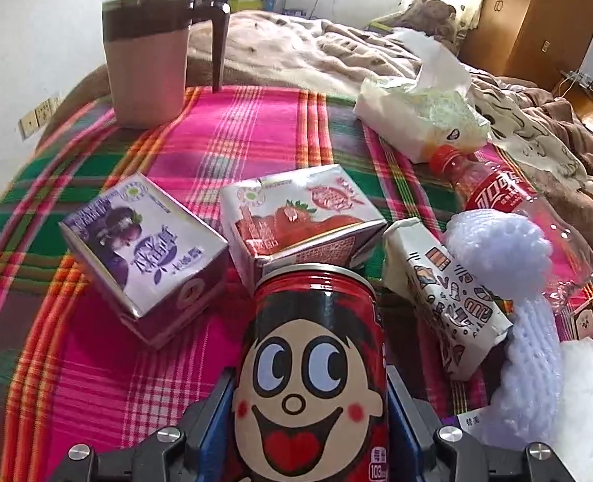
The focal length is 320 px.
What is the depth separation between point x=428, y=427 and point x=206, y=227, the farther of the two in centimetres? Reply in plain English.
How much farther point x=206, y=227 is than point x=428, y=427 from the camera: 6.3 cm.
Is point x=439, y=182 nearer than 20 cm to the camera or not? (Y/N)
N.
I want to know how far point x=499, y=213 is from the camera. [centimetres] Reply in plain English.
The range from the camera to point x=499, y=213 is 11.3 cm.
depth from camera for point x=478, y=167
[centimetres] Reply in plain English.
Point x=478, y=167 sits 20.3 cm from the camera.
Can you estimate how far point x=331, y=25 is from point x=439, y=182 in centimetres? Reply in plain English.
The actual distance between point x=439, y=182 and point x=331, y=25 is close to 117.9 cm.
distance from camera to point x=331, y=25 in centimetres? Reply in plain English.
In this image, the depth of point x=331, y=25 is roughly 108.8 cm.
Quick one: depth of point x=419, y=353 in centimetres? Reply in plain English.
Looking through the camera, point x=419, y=353 is about 14.5 cm away.
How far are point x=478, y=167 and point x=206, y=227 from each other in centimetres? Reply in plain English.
From point x=478, y=167 to point x=206, y=227 it is 19.2 cm.
